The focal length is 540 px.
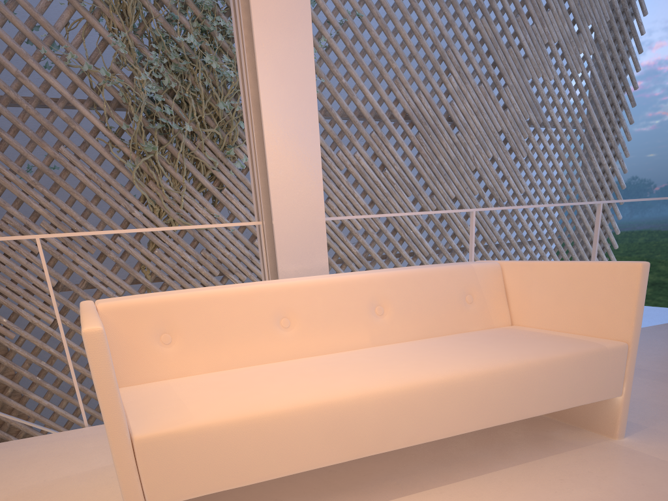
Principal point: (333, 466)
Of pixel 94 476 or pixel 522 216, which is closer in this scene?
pixel 94 476

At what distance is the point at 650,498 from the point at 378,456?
0.50 m

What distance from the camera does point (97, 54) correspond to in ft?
7.89

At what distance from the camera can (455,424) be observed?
36.6 inches

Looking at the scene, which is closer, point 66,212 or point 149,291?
point 66,212

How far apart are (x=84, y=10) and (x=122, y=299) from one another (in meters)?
2.17

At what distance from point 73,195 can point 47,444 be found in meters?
1.70

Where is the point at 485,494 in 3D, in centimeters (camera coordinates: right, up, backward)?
(26, -5, -94)

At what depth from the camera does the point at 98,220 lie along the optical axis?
3.78m

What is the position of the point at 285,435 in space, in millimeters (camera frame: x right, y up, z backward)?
(-73, 46, -803)

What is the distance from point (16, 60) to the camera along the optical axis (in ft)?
10.9

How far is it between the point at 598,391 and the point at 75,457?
1147 mm

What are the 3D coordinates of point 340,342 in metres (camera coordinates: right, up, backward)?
(0.01, 0.27, -1.15)

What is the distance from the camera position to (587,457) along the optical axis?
1.05 meters

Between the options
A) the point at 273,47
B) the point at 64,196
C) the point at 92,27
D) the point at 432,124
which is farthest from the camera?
the point at 64,196

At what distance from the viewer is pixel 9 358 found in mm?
2586

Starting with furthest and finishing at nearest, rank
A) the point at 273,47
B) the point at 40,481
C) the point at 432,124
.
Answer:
1. the point at 432,124
2. the point at 273,47
3. the point at 40,481

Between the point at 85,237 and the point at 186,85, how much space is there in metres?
0.87

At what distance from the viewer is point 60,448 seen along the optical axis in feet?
4.33

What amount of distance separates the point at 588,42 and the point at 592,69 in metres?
0.17

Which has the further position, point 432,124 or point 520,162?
point 520,162

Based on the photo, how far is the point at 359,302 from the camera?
1.17 meters

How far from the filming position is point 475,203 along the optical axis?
143 inches
